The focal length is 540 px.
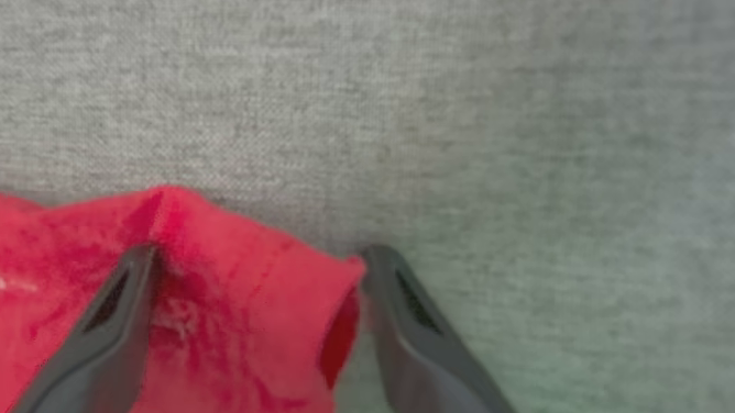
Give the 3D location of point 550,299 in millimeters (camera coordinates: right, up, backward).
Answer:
(29, -15, -94)

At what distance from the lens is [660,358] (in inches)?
3.70

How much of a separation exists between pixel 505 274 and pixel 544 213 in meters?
0.011

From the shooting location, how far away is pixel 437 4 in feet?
0.309

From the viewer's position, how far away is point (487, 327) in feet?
0.307

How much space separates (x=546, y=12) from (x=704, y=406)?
67 millimetres

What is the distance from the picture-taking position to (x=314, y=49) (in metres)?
0.094

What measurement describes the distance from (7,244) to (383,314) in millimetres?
70

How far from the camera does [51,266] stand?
9.1cm

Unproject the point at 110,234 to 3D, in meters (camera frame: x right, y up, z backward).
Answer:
(-0.046, -0.005, -0.091)

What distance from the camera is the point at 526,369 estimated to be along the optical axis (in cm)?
9.4

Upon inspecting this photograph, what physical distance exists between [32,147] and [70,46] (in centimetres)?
2.1

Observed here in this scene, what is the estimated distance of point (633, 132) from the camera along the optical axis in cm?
9.4

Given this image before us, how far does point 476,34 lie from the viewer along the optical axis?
0.309 feet

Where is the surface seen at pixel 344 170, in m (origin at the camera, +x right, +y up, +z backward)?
(-0.004, 0.006, -0.093)

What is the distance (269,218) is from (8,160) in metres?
0.053

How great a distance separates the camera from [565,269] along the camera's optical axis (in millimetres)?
94

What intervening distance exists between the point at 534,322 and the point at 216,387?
0.180 feet
